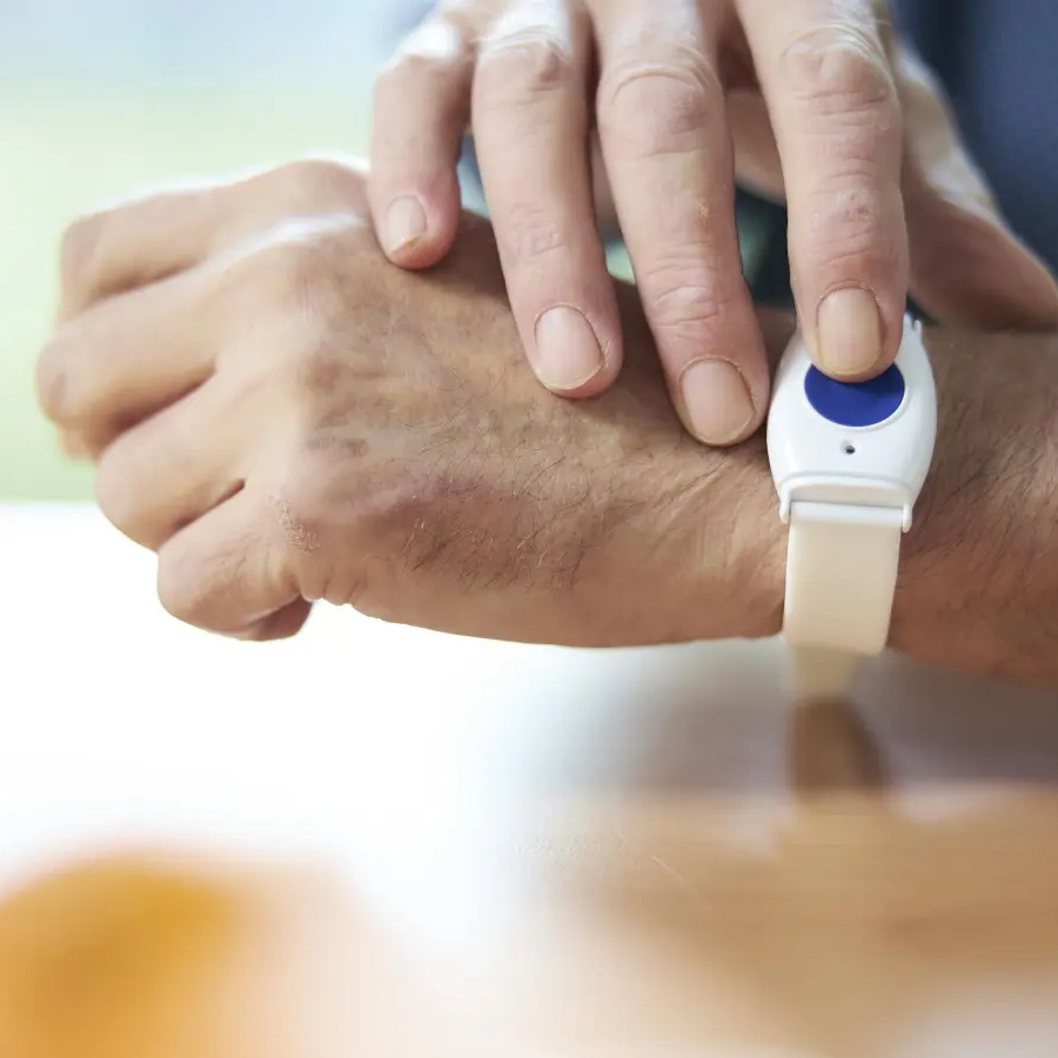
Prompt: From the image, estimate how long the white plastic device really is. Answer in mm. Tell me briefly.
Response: close to 70 millimetres

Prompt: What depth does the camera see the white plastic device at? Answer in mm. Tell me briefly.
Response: It's roughly 354 millimetres from the lens.

